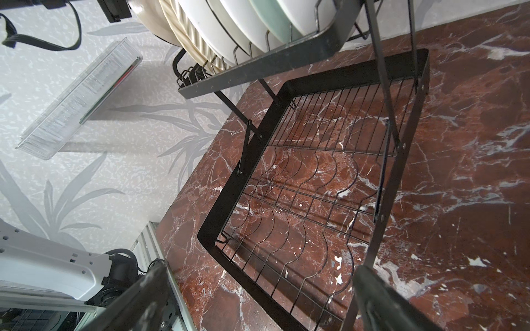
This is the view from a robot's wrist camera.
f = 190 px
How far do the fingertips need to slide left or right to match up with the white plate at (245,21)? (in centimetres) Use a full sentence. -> The arm's lateral step to align the jaws with the white plate at (245,21) is 1.1 cm left.
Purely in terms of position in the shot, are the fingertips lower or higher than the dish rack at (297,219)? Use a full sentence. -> In the shot, the fingertips appear lower than the dish rack at (297,219).
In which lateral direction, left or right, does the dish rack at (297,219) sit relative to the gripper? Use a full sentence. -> The side of the gripper that the dish rack at (297,219) is on is the right.
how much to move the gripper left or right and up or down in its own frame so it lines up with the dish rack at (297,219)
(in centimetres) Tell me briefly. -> The gripper should go 6.9 cm right and 14.8 cm down.
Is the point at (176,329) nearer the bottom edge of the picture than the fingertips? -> Yep.
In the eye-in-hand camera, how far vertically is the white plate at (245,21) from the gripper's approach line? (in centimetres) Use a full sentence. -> In the wrist view, the vertical jog that puts the tool tip in line with the white plate at (245,21) is 11.7 cm up.
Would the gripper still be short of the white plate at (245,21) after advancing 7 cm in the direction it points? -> yep
